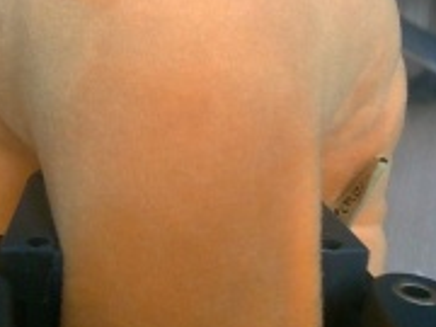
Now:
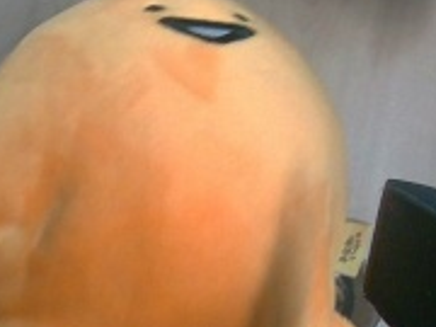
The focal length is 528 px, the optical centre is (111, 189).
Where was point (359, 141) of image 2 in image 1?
out of view
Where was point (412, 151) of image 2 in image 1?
out of view
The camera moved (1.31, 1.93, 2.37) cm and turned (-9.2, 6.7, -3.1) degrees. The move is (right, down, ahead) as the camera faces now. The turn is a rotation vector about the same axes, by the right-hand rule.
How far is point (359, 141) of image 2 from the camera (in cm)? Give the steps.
Same point in image 1: out of view, so can't triangulate
Estimated depth: about 23.7 cm
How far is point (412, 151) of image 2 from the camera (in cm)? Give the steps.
Same point in image 1: out of view, so can't triangulate
Estimated depth: about 23.5 cm
